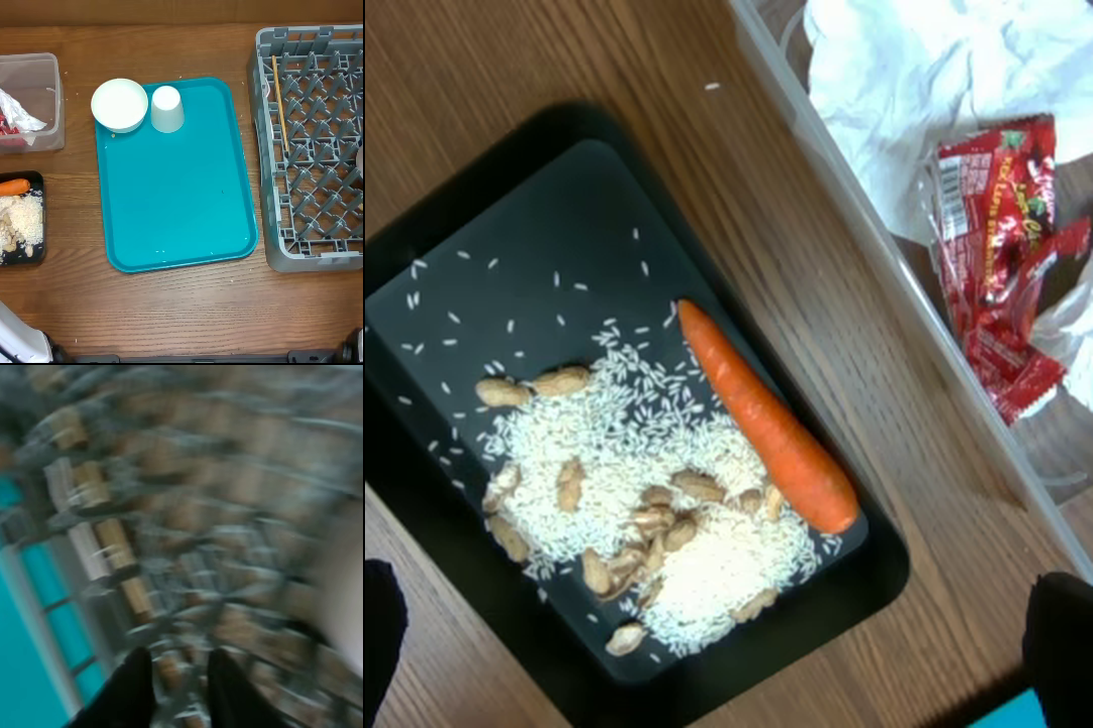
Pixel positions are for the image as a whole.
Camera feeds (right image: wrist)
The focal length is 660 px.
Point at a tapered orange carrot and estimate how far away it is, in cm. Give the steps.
Location: (763, 421)
Edges: (678, 314), (848, 527)
Size in pixels = √((848 − 678)² + (527 − 314)²) = 273 px
Real size ≈ 13.0 cm
Distance = focal length × real size / size in pixels = 660 × 13.0 / 273 = 31.4 cm
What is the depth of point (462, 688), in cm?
36.5
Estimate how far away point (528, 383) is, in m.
0.329
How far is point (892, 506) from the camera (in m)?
0.347
